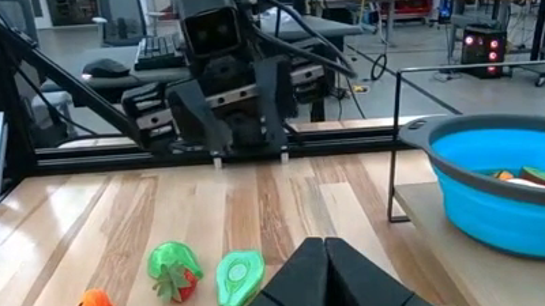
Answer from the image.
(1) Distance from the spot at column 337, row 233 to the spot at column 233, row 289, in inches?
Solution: around 6.2 in
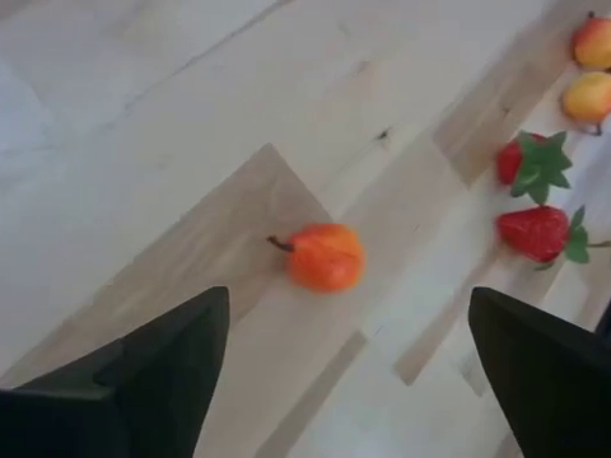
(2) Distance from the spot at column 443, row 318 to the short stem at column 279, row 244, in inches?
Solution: around 4.1 in
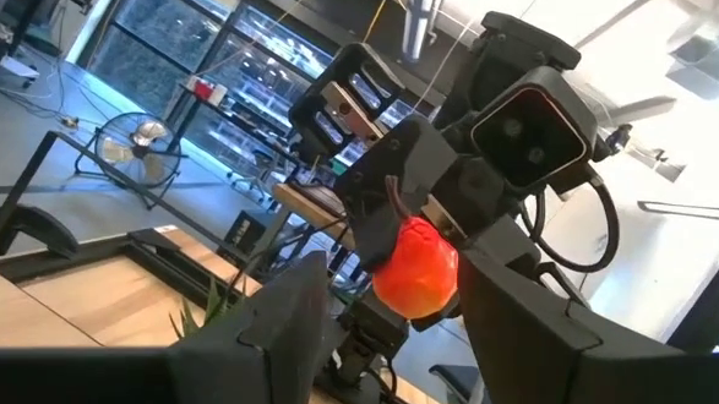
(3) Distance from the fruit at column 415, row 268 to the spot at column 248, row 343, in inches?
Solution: around 2.9 in
